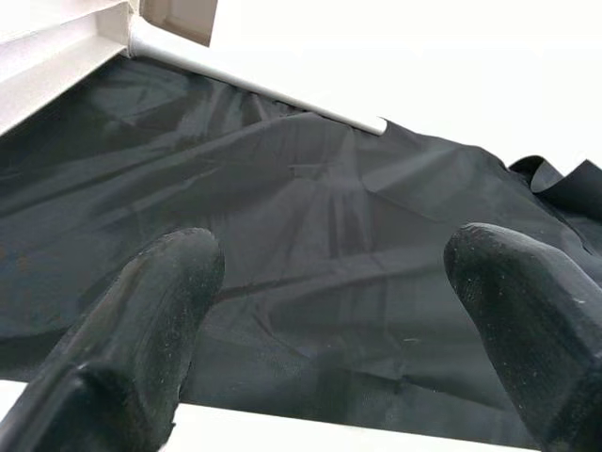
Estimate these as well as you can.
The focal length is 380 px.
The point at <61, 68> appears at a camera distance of 33.5 centimetres.
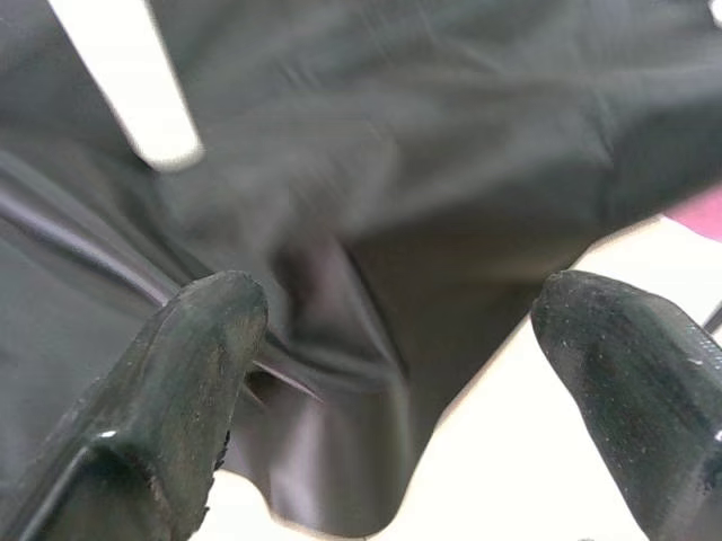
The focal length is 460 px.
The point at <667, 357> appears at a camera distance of 6.3 centimetres.
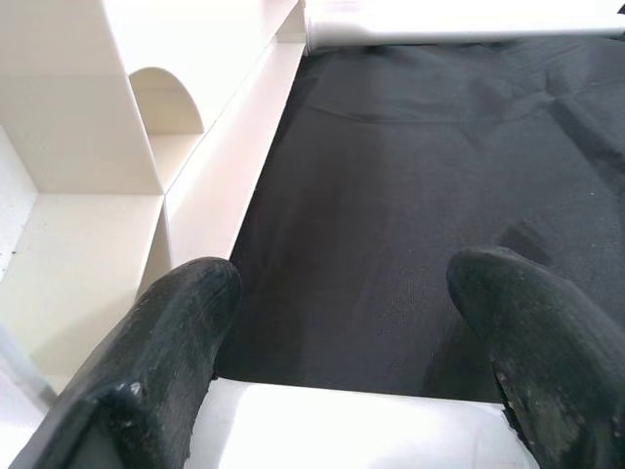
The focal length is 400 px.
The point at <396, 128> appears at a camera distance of 31.6 centimetres.
